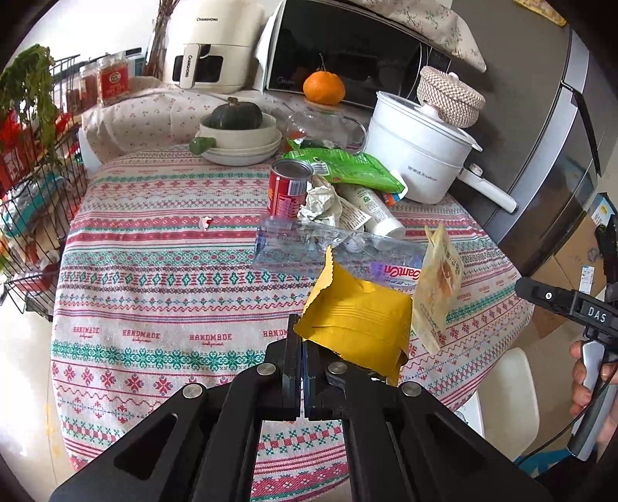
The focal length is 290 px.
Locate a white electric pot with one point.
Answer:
[421,155]

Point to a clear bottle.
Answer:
(309, 247)

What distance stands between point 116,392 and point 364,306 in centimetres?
21.8

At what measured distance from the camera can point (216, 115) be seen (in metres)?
0.360

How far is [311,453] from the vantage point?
0.499ft

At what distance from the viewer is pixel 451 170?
375 millimetres

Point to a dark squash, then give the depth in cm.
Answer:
[236,116], 36.2 cm

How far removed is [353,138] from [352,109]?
0.121m

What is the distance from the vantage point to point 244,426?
0.047m

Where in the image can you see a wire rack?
(35,201)

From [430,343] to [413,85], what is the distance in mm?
584

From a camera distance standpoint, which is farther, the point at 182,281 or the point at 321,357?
the point at 182,281

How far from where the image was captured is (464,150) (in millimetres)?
340

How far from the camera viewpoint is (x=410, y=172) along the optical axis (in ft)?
1.288

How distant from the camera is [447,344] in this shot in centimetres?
25.4

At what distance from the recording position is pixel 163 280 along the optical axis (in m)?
0.231

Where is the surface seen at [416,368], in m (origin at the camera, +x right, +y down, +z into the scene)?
(0.127, 0.120, 0.226)

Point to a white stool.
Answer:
[506,402]

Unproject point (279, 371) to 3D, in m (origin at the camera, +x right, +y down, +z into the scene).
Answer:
(-0.007, 0.036, 0.073)

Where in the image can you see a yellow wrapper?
(355, 321)

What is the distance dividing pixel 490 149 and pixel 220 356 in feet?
2.653
